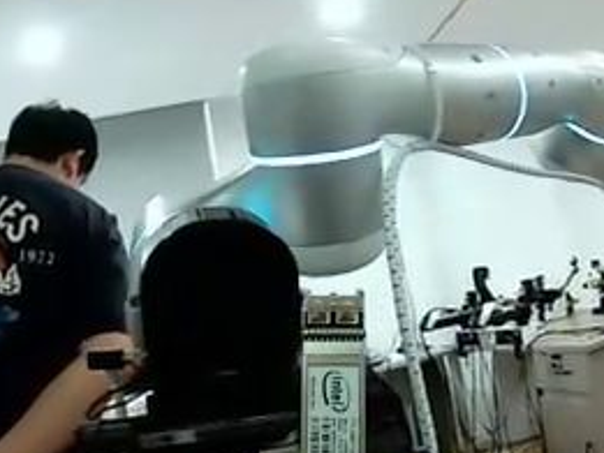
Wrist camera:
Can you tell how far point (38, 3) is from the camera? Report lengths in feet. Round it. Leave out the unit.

6

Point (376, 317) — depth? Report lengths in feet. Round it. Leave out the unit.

9

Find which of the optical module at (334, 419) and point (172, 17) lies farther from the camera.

point (172, 17)

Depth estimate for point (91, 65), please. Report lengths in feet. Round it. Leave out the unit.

8

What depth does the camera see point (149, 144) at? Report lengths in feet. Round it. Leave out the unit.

10

